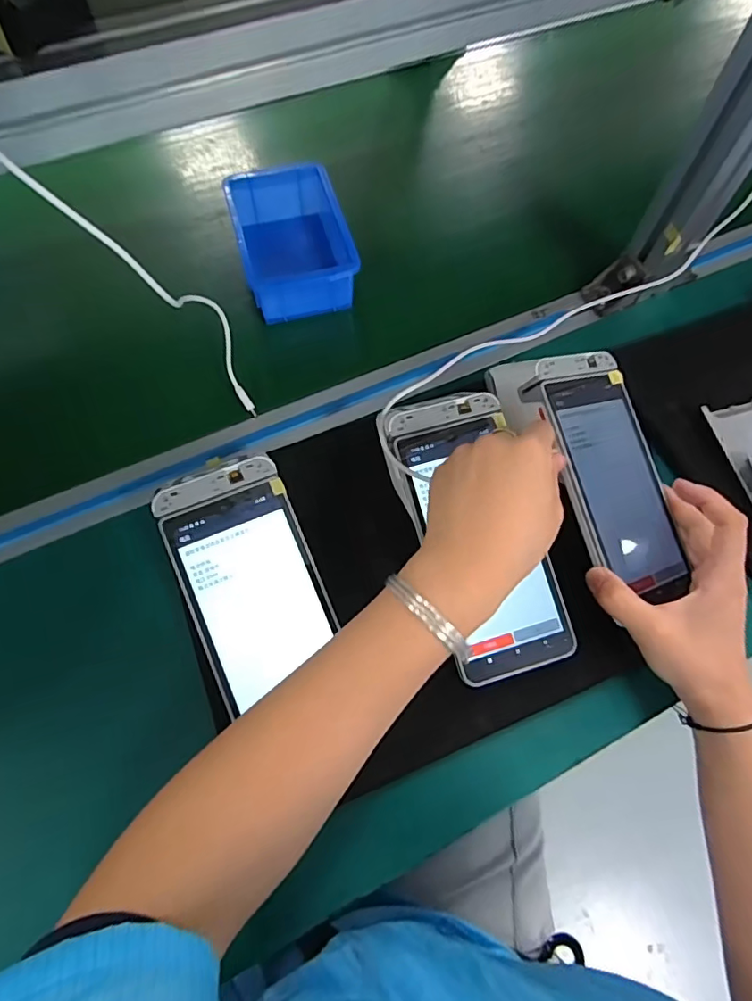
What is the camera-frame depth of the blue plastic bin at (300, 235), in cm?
49.0
